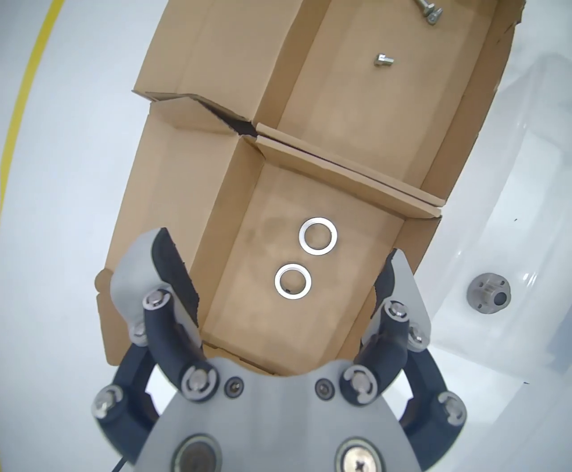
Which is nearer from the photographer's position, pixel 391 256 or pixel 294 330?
pixel 391 256

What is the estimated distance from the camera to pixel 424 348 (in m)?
0.07

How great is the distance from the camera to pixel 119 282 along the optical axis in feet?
0.26

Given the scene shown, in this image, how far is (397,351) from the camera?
0.224 feet

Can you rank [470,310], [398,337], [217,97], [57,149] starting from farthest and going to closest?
[57,149]
[470,310]
[217,97]
[398,337]

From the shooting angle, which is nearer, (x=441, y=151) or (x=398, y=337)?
(x=398, y=337)

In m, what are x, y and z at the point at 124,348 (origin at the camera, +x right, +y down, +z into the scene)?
(-0.209, 0.148, 0.278)

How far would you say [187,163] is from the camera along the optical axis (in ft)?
0.96

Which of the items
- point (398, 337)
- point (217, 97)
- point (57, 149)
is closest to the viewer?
point (398, 337)

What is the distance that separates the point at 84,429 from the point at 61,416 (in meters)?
0.19

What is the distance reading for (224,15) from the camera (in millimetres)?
267

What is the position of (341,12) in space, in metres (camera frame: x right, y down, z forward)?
(0.081, -0.290, 0.252)

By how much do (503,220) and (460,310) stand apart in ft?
0.44

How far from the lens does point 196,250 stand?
248 millimetres

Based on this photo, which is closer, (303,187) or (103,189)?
(303,187)

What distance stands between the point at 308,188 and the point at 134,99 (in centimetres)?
41.0

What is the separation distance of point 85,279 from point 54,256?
9.8 centimetres

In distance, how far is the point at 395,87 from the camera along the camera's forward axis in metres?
0.26

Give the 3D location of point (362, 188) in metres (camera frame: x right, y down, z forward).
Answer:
(0.093, -0.056, 0.236)

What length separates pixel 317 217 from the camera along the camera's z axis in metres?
0.29

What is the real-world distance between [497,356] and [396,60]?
0.44 metres

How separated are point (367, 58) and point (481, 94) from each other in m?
0.14

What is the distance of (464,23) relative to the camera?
235mm
